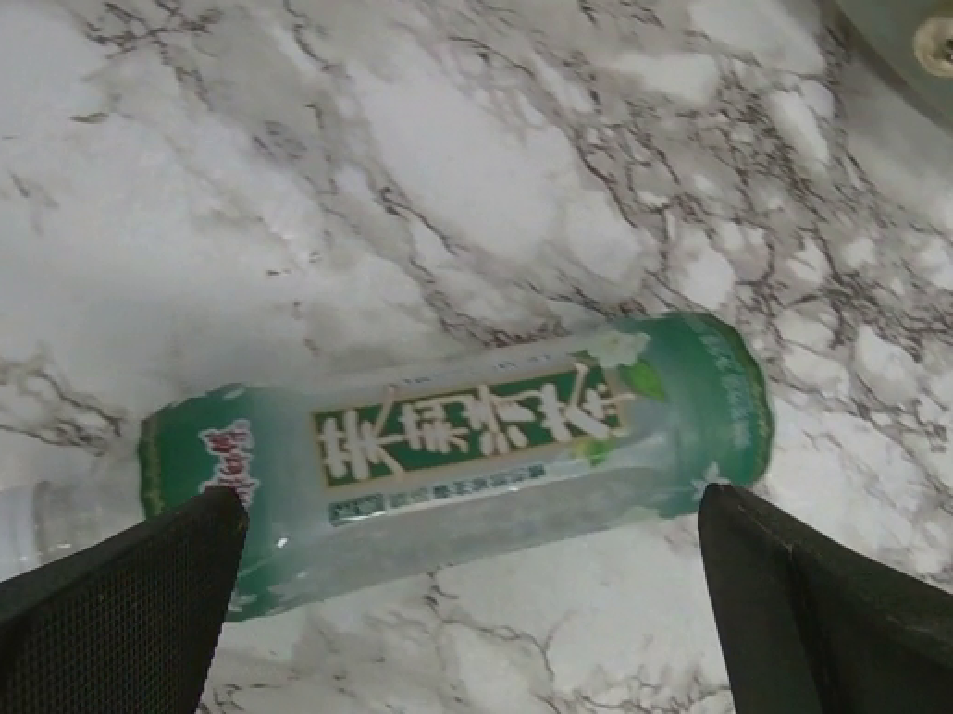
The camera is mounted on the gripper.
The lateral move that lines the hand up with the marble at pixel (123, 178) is 10.5 centimetres left.
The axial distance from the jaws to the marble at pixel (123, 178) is 12.1 centimetres.
